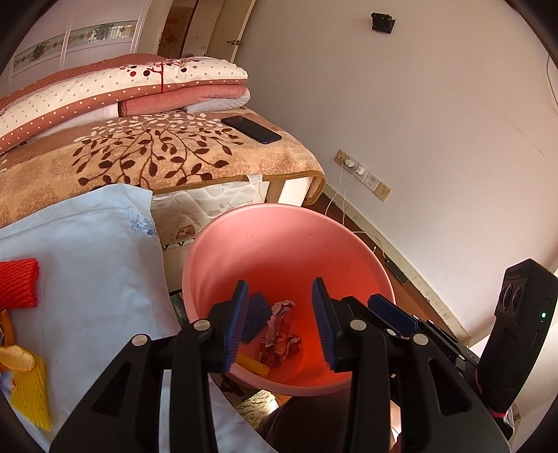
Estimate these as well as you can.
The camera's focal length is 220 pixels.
Between the bed @ column 174, row 153 and the spot at pixel column 223, row 248, the one lying at greater depth is the bed @ column 174, row 153.
Between the black phone @ column 251, row 130 and the pink bin @ column 279, row 244, the one lying at greater depth is the black phone.
Between the spot at pixel column 315, row 230 and the spot at pixel column 250, row 156, the one lying at greater depth is the spot at pixel column 250, row 156.
Between the crumpled pink wrapper @ column 281, row 335 and the spot at pixel column 377, row 243, the one lying at greater depth is the spot at pixel column 377, row 243.
